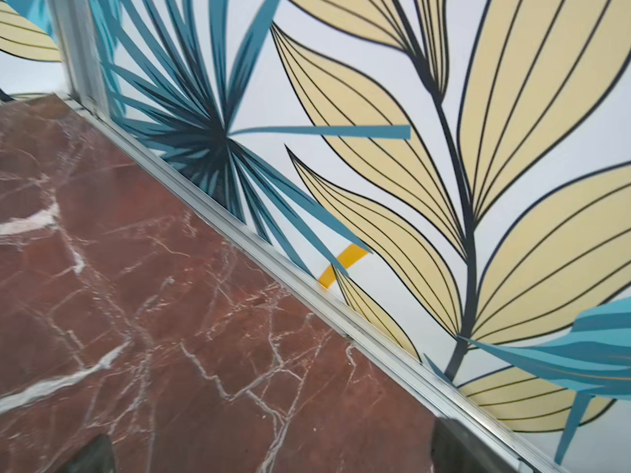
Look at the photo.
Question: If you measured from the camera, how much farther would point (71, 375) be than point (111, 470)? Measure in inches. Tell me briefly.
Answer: The camera's distance to point (71, 375) is greater than its distance to point (111, 470) by 4.5 inches.

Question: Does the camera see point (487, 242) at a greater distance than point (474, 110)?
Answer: Yes.

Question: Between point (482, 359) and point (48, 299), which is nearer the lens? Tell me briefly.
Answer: Checking point (48, 299) against point (482, 359), the one with less depth is point (48, 299).

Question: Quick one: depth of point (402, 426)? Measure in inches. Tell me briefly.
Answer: Point (402, 426) lies at roughly 9.6 inches from the camera.

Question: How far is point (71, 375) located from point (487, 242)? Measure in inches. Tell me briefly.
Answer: A straight line from point (71, 375) to point (487, 242) would be 11.7 inches long.

